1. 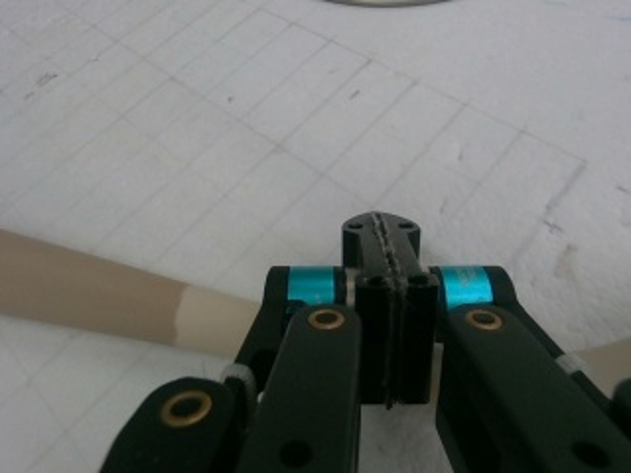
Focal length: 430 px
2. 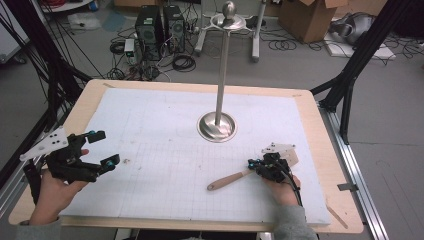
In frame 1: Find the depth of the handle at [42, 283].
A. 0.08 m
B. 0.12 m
B
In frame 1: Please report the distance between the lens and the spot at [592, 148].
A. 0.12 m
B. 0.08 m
A
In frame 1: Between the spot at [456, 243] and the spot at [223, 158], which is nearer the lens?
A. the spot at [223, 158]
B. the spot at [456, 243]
B
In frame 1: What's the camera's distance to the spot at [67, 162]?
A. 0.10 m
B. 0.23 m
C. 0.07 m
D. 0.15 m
D
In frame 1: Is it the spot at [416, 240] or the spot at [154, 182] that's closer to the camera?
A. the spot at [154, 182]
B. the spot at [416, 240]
B
